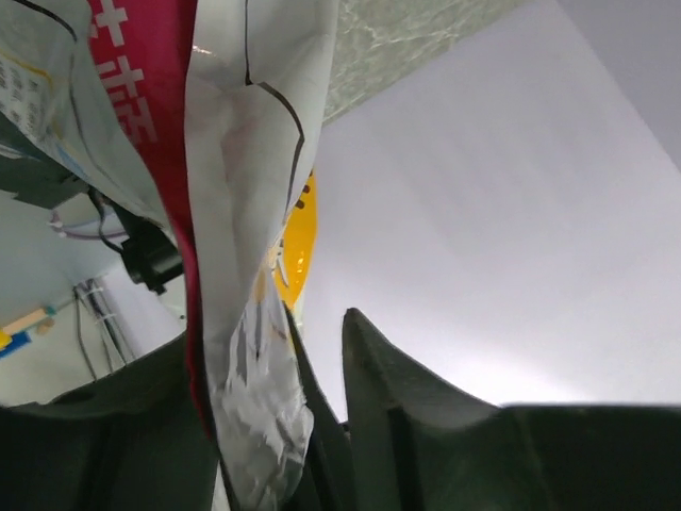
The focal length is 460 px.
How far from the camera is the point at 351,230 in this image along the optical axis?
33.00 inches

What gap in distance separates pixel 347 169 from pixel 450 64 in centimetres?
26.7

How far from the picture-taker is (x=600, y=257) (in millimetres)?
825

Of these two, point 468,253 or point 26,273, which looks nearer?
point 26,273

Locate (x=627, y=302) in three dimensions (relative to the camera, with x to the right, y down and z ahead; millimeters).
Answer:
(493, 82, 821)

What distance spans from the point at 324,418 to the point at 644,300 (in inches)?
31.99

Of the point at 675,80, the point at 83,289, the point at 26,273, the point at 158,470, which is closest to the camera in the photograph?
the point at 158,470

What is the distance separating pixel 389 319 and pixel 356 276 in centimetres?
9.7

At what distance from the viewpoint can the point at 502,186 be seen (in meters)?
0.835

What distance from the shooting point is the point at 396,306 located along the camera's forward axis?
0.830 m

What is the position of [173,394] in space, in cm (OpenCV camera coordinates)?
(-2.9, 2.4, 7.7)

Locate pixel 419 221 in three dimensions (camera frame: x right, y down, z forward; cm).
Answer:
(14.1, -6.0, 83.5)

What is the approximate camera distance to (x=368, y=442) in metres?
0.078

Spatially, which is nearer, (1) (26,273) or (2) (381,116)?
(1) (26,273)

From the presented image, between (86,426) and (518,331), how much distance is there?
856 millimetres

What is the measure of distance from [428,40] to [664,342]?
0.644m

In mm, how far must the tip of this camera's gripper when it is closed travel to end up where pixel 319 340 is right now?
696

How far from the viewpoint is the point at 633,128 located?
2.735ft

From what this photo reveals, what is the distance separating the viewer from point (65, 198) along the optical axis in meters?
0.513

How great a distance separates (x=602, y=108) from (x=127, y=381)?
3.113 ft

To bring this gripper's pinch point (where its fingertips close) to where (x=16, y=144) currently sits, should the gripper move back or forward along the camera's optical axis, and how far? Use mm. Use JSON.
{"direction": "forward", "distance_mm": 235}

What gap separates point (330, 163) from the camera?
2.774 feet

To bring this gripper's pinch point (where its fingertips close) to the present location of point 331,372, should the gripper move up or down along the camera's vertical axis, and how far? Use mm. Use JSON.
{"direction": "down", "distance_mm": 191}

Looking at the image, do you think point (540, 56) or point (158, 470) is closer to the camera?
point (158, 470)

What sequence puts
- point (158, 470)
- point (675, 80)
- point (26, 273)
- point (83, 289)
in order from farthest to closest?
point (83, 289), point (675, 80), point (26, 273), point (158, 470)

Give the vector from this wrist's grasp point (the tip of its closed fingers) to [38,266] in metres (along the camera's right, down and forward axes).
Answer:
(-0.429, -0.002, 0.497)

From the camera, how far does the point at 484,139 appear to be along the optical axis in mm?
839
